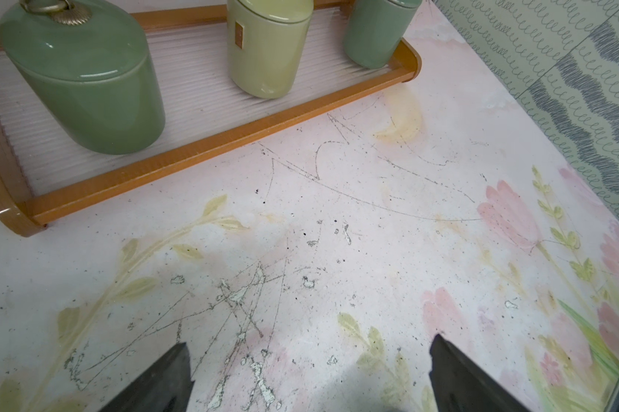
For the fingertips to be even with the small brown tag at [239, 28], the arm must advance 0.213 meters.
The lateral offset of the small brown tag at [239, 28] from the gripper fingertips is 0.066 meters to the left.
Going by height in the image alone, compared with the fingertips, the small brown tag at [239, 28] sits higher.
